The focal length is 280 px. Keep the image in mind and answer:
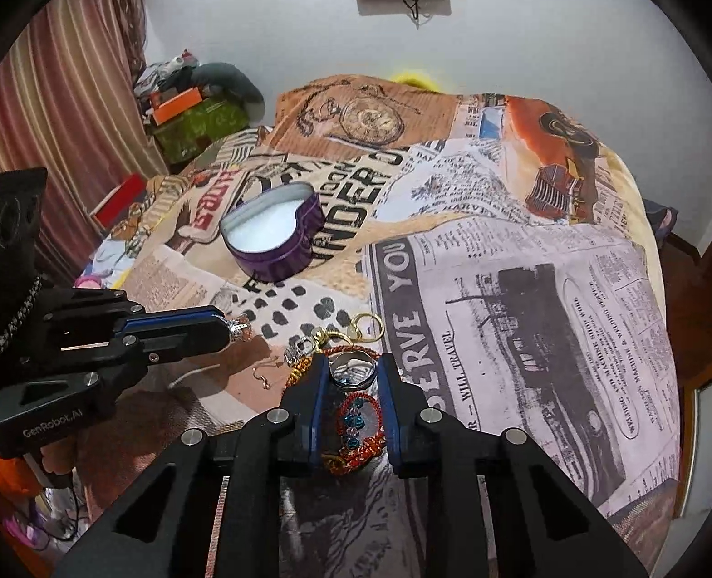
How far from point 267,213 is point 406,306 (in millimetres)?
172

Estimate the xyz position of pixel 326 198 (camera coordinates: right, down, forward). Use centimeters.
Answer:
(-3.0, -9.6, 28.5)

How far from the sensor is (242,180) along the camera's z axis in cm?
33.2

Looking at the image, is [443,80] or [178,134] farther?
[178,134]

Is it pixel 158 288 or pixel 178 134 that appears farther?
pixel 178 134

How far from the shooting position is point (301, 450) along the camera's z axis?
0.219 ft

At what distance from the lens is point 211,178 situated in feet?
1.150

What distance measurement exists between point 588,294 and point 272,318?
24.0cm

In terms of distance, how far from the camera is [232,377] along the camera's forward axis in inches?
5.32

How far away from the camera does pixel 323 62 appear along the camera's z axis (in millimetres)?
1082

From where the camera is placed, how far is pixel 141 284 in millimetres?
246

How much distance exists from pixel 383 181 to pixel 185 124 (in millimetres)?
1458

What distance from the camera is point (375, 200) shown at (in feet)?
0.889

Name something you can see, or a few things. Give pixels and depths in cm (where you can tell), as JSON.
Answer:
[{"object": "round silver locket", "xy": [351, 373], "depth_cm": 13.7}, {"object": "newspaper-print cloth", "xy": [517, 288], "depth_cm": 17.1}, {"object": "gold ring", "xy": [368, 323]}]

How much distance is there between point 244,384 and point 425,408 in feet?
0.313

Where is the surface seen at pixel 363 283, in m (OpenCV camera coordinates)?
(0.004, -0.003, 0.171)

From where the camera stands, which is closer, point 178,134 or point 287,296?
point 287,296

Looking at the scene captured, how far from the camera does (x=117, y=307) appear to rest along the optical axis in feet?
0.365
